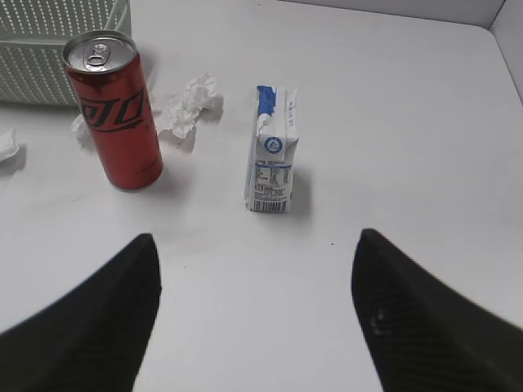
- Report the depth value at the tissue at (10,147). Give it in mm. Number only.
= 399
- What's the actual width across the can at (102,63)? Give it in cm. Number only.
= 5.3
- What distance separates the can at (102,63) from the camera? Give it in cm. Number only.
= 29.3
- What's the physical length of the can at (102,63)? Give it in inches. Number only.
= 5.7
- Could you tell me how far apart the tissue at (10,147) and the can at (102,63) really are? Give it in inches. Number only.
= 7.0
